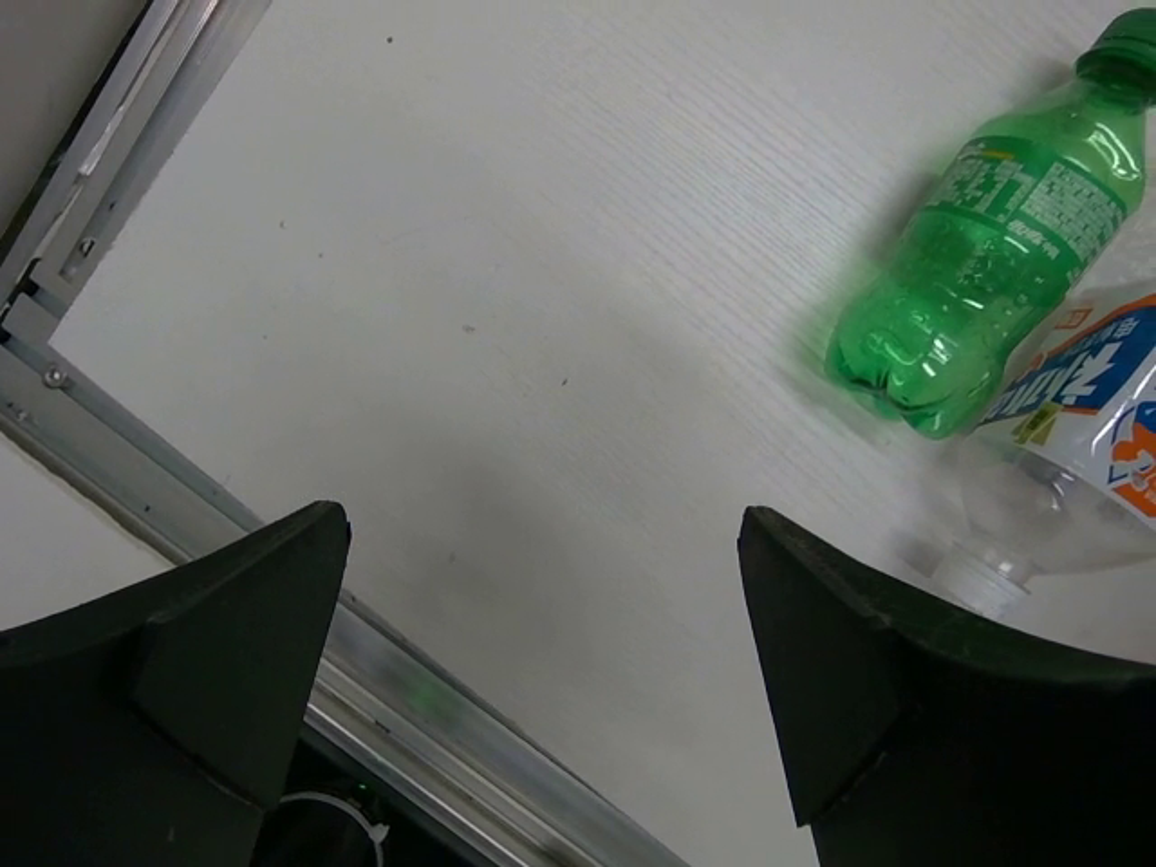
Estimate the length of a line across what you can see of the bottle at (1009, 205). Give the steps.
Actual size: about 5.7 cm
Edges: (953, 162), (1088, 266)
Size in pixels = sqrt((1088 - 953)^2 + (266 - 162)^2) = 170 px
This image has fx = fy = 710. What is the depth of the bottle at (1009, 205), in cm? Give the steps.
Distance from the camera = focal length * actual size / size in pixels = 710 * 5.7 / 170 = 23.8 cm
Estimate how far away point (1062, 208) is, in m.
0.231
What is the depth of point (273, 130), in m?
0.309
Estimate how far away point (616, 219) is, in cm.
30.0
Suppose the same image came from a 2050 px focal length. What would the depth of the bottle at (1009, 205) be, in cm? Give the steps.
Distance from the camera = focal length * actual size / size in pixels = 2050 * 5.7 / 170 = 68.7 cm
